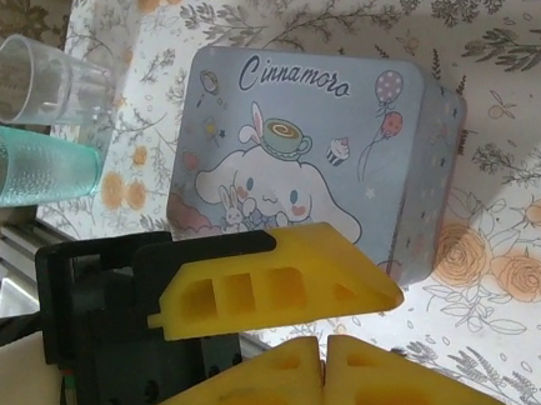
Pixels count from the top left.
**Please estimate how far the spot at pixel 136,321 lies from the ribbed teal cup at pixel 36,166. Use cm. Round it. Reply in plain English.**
Straight-line distance, the spot at pixel 136,321 to the ribbed teal cup at pixel 36,166: 39cm.

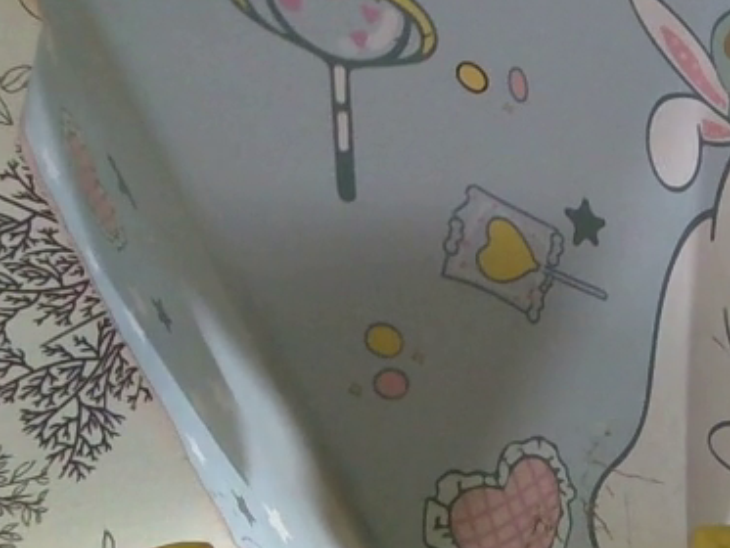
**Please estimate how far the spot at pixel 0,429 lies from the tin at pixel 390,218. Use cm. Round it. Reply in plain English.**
Straight-line distance, the spot at pixel 0,429 to the tin at pixel 390,218: 8cm.

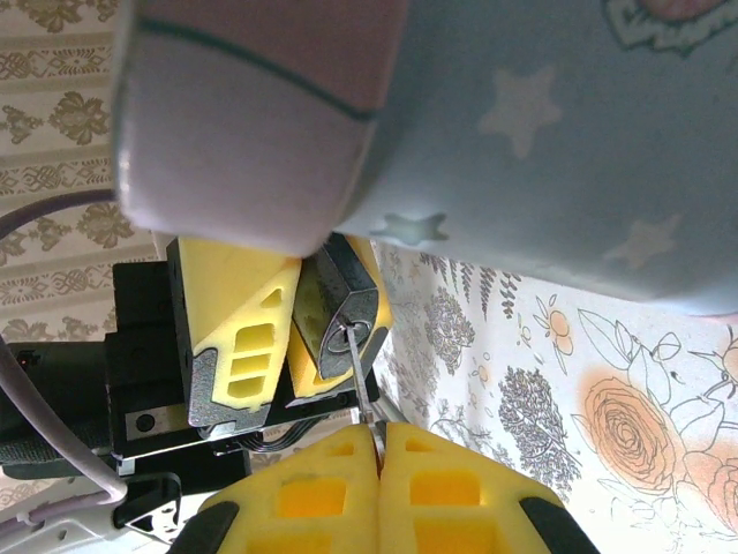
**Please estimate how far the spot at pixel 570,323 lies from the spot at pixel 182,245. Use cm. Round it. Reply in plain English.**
Straight-line distance, the spot at pixel 570,323 to the spot at pixel 182,245: 14cm.

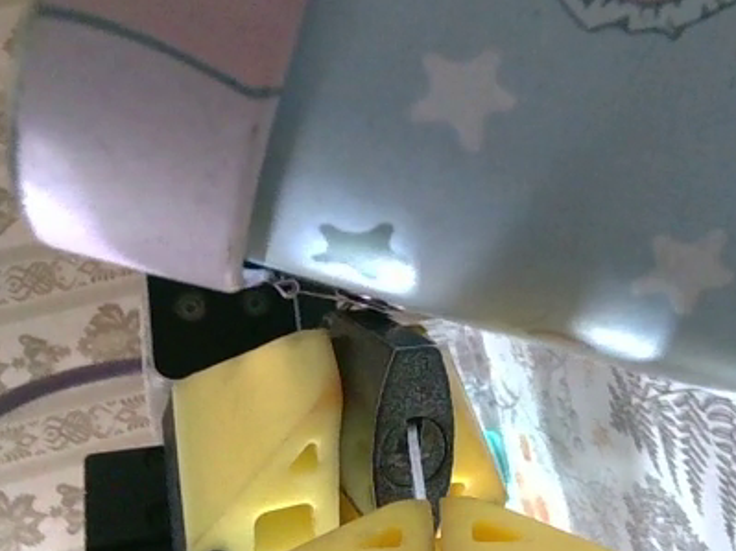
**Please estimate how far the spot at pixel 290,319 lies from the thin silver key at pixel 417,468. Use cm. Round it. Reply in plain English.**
Straight-line distance, the spot at pixel 290,319 to the thin silver key at pixel 417,468: 11cm.

